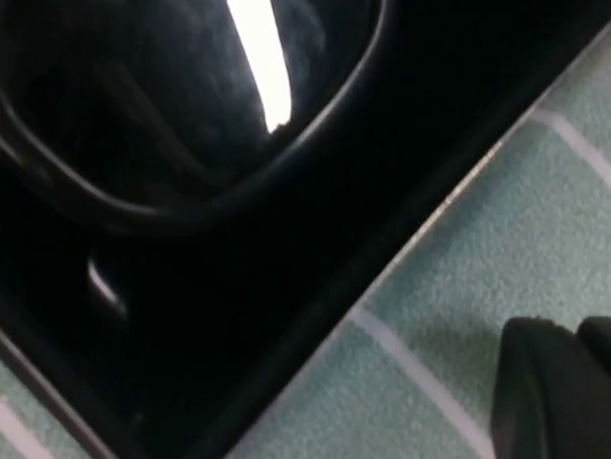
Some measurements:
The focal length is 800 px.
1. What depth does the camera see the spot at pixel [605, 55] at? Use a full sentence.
Looking through the camera, the spot at pixel [605, 55] is about 0.143m away.
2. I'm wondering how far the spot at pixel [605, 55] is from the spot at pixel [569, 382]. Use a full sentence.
Measured point to point, the spot at pixel [569, 382] and the spot at pixel [605, 55] are 0.071m apart.
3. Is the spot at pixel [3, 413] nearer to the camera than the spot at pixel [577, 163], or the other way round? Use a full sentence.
Of the spot at pixel [3, 413] and the spot at pixel [577, 163], the one nearer the lens is the spot at pixel [3, 413].
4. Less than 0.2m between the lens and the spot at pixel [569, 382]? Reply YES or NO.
YES
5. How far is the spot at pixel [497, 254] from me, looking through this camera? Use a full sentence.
The distance from the camera to the spot at pixel [497, 254] comes out to 0.132m.
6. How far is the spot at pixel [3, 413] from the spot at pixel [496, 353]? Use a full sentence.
Measured in 3D, the distance from the spot at pixel [3, 413] to the spot at pixel [496, 353] is 0.075m.
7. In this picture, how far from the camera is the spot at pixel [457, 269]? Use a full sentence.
Seen from the camera, the spot at pixel [457, 269] lies at a depth of 0.130m.
